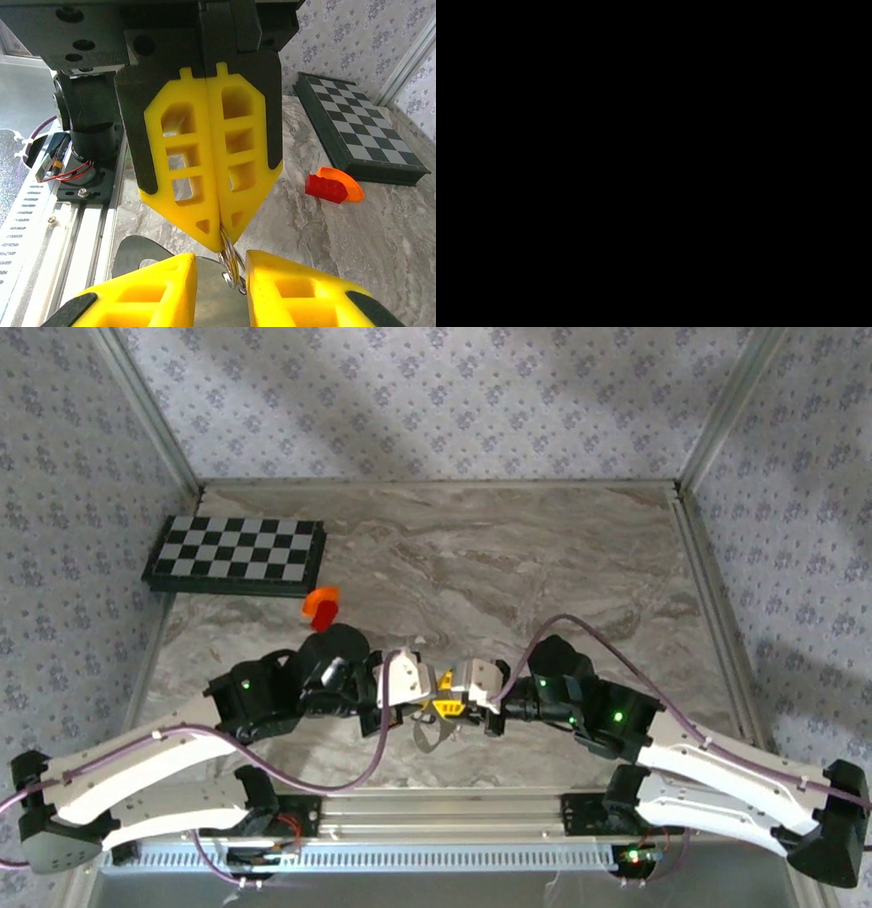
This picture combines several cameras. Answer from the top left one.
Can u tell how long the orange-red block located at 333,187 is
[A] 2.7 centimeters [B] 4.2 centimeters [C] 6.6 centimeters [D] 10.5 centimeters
D
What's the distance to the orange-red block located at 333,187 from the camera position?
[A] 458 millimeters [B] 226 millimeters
A
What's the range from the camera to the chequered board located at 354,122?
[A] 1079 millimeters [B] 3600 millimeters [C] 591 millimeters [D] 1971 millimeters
C
